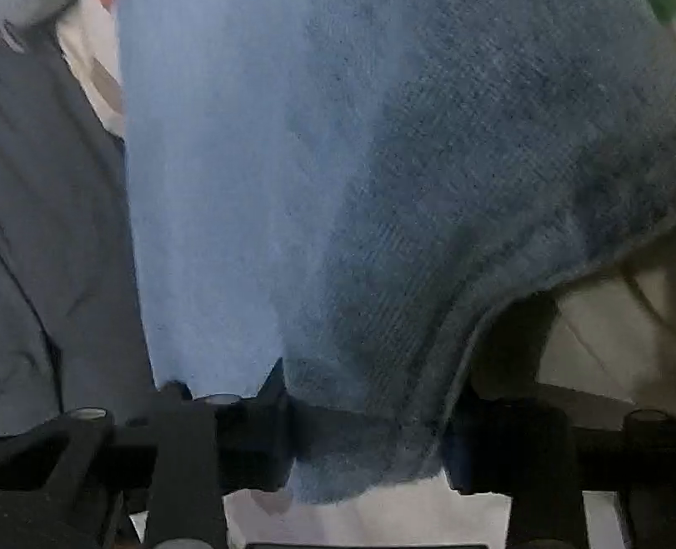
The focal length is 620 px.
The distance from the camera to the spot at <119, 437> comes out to 86 mm.
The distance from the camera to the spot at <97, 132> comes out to 795 mm.
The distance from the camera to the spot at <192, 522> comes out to 64 mm.
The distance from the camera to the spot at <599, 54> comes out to 72 mm.
